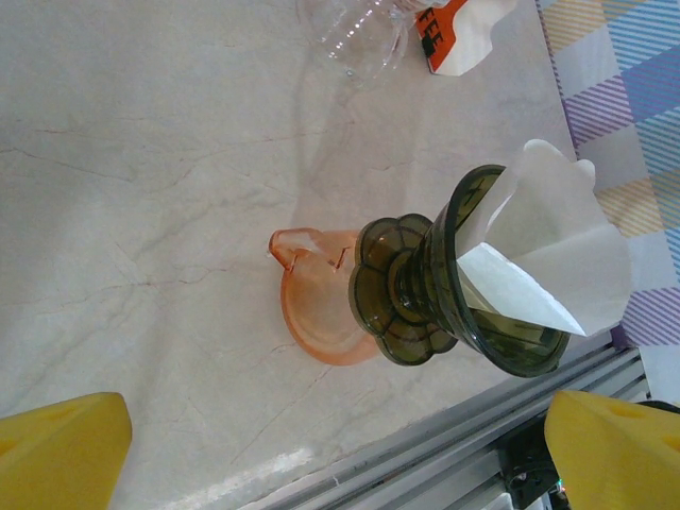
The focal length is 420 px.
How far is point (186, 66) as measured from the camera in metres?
0.303

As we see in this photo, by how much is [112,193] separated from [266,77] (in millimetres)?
162

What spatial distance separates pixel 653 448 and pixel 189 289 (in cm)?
25.3

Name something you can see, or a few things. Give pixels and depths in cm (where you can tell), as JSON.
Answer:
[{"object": "orange-and-white packet", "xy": [452, 32], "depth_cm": 44.0}, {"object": "aluminium rail", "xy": [478, 446], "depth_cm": 40.5}, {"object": "white paper coffee filter", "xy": [553, 260], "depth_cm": 21.6}, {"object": "dark green glass dripper", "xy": [425, 287]}, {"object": "clear glass vessel", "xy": [356, 38]}, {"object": "orange saucer", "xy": [313, 308], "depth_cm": 31.0}]

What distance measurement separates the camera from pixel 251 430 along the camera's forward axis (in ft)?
0.908

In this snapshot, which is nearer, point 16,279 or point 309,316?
point 16,279

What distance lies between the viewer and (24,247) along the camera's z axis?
0.224 meters

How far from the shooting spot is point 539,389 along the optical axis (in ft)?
1.601

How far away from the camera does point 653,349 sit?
2.155 ft

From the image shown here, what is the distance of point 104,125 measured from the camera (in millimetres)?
261

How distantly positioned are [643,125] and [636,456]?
2.522 feet

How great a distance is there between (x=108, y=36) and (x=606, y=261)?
12.82 inches

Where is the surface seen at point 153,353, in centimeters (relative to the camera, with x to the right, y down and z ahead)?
(-10.9, 5.9, 25.1)

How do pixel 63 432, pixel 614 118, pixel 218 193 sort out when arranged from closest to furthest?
1. pixel 63 432
2. pixel 218 193
3. pixel 614 118

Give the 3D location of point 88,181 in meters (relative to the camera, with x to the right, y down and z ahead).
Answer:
(-0.148, -0.045, 0.249)

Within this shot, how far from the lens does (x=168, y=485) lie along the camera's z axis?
24.2 centimetres

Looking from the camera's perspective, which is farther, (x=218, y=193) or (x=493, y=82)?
(x=493, y=82)

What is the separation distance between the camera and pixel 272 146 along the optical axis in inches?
13.12
